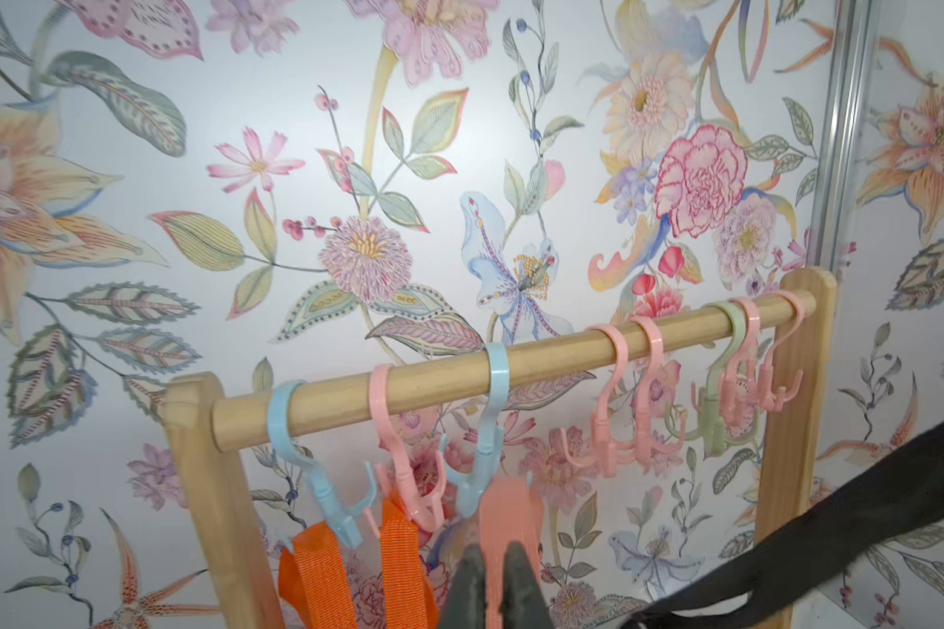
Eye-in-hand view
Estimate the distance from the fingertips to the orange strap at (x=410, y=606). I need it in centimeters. 19.6 cm
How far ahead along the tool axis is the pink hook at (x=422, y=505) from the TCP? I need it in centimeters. 13.7 cm
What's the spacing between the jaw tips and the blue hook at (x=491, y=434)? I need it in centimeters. 19.6 cm
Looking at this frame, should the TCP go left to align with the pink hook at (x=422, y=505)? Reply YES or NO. YES
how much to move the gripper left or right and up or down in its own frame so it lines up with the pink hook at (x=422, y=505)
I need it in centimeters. 4.9 cm left / 13.3 cm down
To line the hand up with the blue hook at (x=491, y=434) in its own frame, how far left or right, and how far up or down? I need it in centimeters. 0.3 cm left / 10.2 cm down
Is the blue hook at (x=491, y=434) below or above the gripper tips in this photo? above
